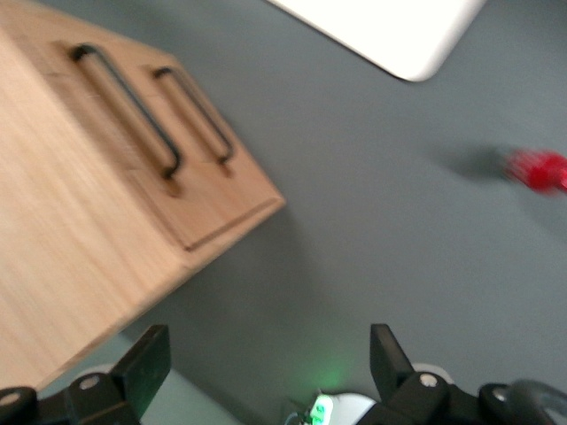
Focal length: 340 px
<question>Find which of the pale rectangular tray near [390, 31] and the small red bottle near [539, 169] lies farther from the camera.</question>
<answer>pale rectangular tray</answer>
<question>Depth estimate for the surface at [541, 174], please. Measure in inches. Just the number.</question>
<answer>16.7</answer>
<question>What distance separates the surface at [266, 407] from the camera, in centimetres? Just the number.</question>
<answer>75.9</answer>
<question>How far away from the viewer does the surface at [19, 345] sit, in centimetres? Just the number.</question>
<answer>36.2</answer>
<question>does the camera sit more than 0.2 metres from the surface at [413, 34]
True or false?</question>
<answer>True</answer>
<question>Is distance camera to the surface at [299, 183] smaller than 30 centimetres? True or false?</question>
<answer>False</answer>
